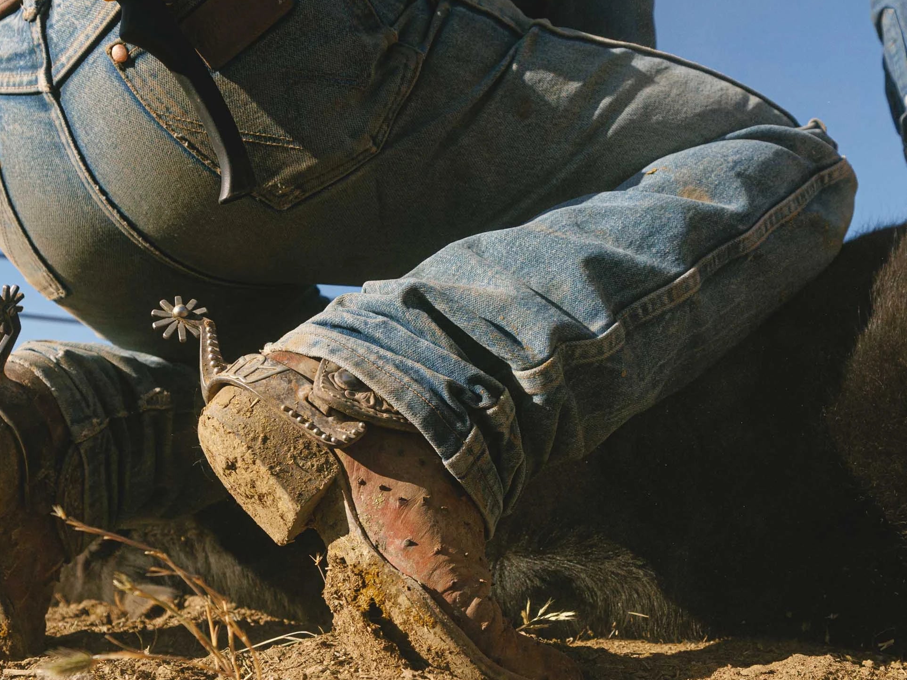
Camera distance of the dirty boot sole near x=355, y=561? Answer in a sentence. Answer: From the lens, the dirty boot sole near x=355, y=561 is about 78.6 cm away.
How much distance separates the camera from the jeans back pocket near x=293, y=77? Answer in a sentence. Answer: The jeans back pocket near x=293, y=77 appears at a camera distance of 88.6 cm.
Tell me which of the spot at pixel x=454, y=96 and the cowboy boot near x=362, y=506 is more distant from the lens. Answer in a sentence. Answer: For the spot at pixel x=454, y=96 versus the cowboy boot near x=362, y=506, the deeper object is the spot at pixel x=454, y=96.
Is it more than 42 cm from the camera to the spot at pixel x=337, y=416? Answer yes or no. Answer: Yes
